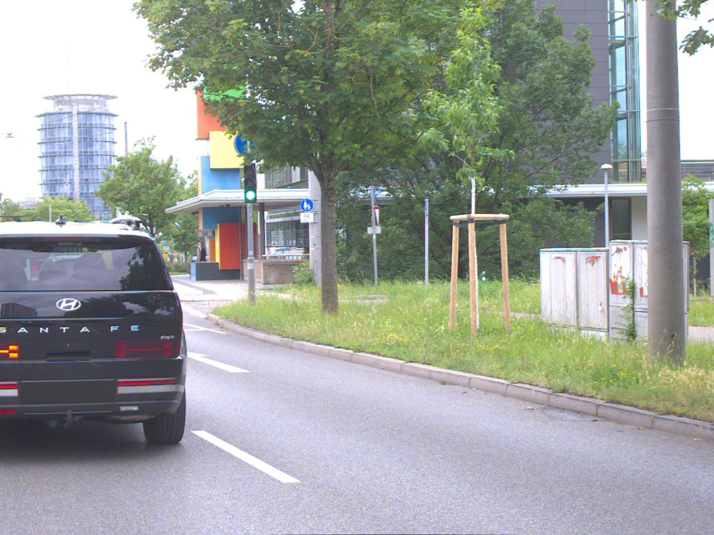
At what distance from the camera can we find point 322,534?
316 inches

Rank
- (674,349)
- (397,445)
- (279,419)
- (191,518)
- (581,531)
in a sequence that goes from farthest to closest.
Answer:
(674,349) > (279,419) > (397,445) > (191,518) > (581,531)

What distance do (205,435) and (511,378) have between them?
4.78 meters

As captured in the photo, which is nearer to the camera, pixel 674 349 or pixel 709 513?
pixel 709 513

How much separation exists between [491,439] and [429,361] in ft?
20.3

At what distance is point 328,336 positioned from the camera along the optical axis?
23066 mm

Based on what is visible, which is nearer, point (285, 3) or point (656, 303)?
point (656, 303)

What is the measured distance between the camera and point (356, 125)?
27.7 metres

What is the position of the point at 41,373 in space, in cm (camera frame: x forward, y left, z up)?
(1014, 208, -70)

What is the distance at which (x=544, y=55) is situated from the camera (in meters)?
50.3

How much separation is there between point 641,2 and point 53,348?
6859 millimetres

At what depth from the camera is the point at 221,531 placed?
8.28 metres

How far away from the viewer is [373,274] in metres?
50.1

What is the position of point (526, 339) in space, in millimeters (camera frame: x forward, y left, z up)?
(18834, -2095, -875)

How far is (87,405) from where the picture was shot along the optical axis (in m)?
10.2

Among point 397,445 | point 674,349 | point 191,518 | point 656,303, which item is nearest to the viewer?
point 191,518

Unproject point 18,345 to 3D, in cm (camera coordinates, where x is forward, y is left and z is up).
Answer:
(1010, 223, -51)

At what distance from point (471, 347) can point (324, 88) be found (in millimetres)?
7988

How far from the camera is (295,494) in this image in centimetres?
935

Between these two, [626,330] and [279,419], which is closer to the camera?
[279,419]

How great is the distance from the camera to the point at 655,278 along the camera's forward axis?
18619mm

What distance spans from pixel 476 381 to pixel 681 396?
139 inches

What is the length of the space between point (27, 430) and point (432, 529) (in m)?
3.62
